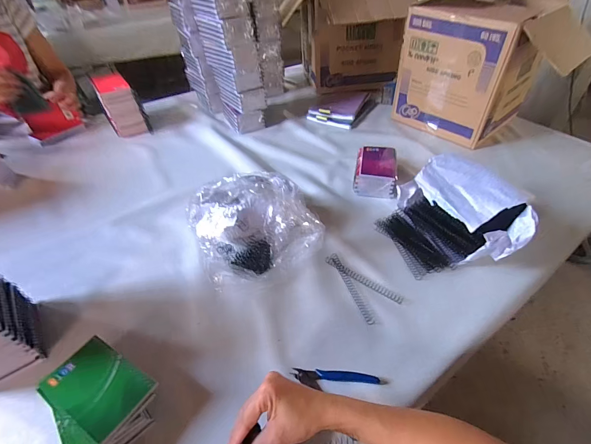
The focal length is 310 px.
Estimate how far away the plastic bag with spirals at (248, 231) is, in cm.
57.9
